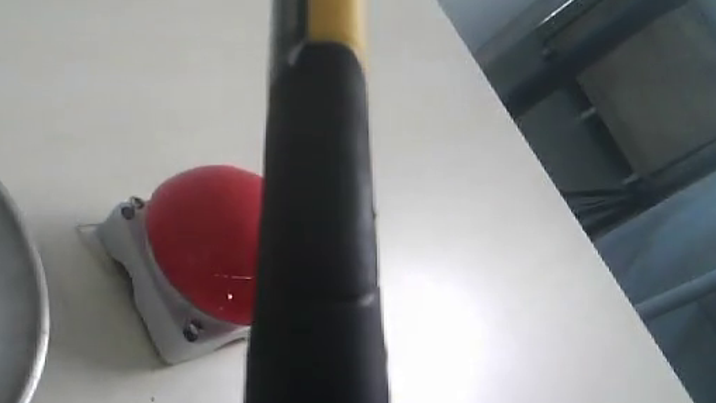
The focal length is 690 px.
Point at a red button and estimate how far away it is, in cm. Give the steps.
Pixel: (204, 212)
Edge pixels: (196, 306), (206, 166)
Apparent size = sqrt((206 - 196)^2 + (306 - 166)^2) = 140 px
Physical size ≈ 7.1 cm
Depth = focal length * physical size / apparent size = 690 * 7.1 / 140 = 35.0 cm
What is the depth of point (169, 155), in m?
0.431
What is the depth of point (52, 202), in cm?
35.4
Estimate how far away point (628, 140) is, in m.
3.217
